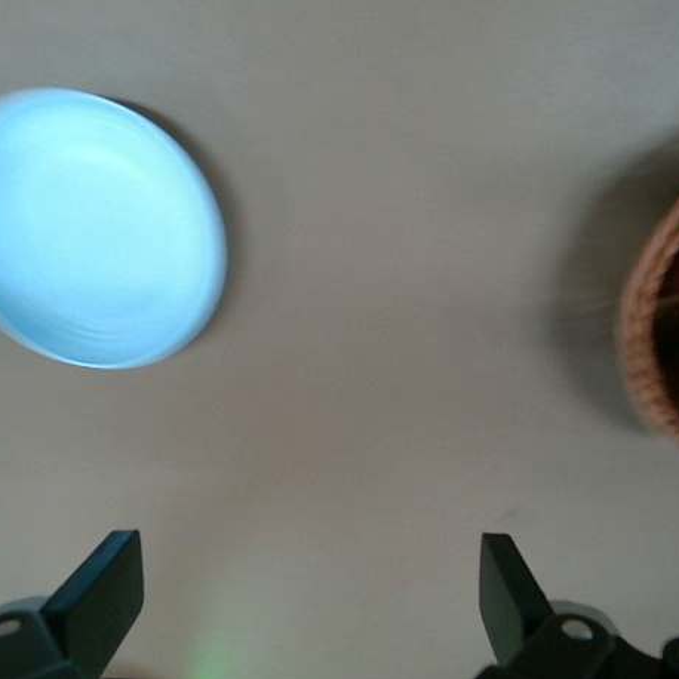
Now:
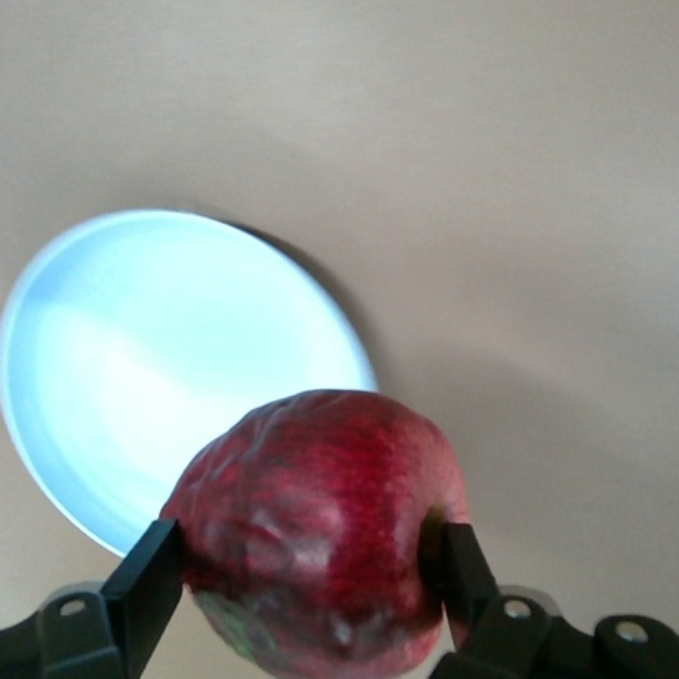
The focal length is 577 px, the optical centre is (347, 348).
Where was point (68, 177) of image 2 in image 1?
out of view
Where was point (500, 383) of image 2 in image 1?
[270, 122]
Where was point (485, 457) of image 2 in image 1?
[289, 179]
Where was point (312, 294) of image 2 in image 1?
[118, 114]
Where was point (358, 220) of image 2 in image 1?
[127, 55]
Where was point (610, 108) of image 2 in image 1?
out of view
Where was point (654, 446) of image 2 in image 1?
[385, 115]
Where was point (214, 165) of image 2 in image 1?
[22, 64]
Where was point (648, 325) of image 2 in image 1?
[334, 33]
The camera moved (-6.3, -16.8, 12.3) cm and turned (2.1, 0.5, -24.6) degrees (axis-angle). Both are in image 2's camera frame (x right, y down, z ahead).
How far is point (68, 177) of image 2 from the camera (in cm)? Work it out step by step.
Same point in image 1: out of view, so can't triangulate
Depth ~ 28.4 cm
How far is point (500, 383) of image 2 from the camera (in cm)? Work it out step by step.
Same point in image 1: (270, 122)
Lens distortion: small
With the camera's turn undone = (270, 122) rotated by (-2.1, -0.5, 24.6) degrees = (361, 133)
Parallax in y = 133 - 383 = -250 px
Pixels from centre = 133 - 348 = -215 px
Depth = (focal length * move down - pixels from centre * move ahead) / parallax = (577 * (-16.8) - (-215) * 12.3) / (-250) = (-9693.6 - (-2644.5)) / (-250) = -7049.1 / (-250) = 28.2 cm
